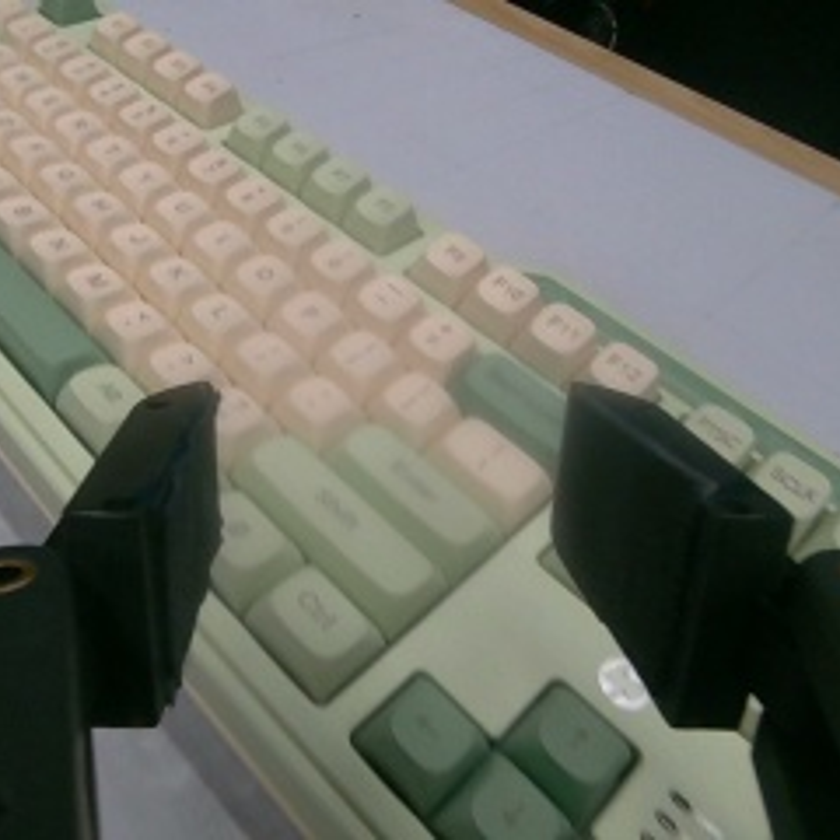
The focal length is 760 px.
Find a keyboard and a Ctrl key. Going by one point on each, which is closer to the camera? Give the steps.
Keyboard: at (113, 236), depth ~ 21.0 cm
Ctrl key: at (316, 635), depth ~ 14.1 cm
Compare the depths: 14.1 < 21.0
Closer: Ctrl key
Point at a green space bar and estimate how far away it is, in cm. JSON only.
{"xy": [47, 348], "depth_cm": 18.1}
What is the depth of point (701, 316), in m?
0.278
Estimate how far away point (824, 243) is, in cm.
32.7
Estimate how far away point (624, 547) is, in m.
0.089
